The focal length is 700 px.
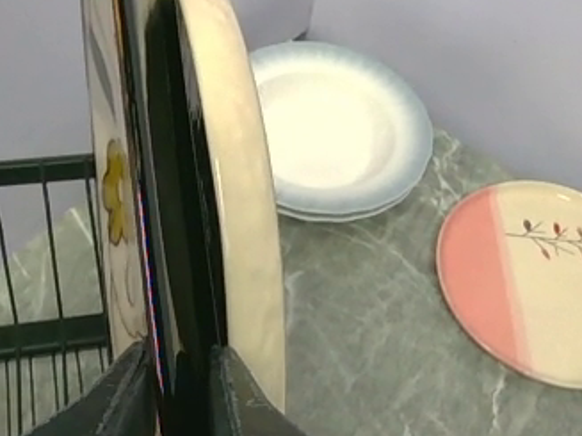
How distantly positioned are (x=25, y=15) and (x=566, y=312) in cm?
49.5

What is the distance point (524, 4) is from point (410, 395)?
1.165 feet

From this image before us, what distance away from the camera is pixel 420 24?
0.725 meters

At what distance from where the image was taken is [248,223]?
6.17 inches

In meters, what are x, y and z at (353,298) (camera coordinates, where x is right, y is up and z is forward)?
(0.052, -0.070, 0.606)

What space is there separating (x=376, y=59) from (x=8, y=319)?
47.6 centimetres

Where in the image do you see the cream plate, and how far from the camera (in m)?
(241, 184), 0.157 m

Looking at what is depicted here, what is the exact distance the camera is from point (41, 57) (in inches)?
19.66

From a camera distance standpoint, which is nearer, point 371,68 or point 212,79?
point 212,79

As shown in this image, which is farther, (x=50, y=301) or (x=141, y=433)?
(x=50, y=301)

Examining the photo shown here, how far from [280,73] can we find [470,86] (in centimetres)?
19.4

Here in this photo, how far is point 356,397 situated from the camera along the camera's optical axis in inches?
21.72

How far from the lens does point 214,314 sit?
14.7 cm

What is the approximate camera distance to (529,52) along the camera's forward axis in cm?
67.2

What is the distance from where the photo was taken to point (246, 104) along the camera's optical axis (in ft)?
0.548

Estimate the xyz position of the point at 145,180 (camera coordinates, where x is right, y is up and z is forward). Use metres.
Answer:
(-0.029, 0.007, 0.135)

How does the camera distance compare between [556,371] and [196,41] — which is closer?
[196,41]

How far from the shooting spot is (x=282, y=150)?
0.666 meters
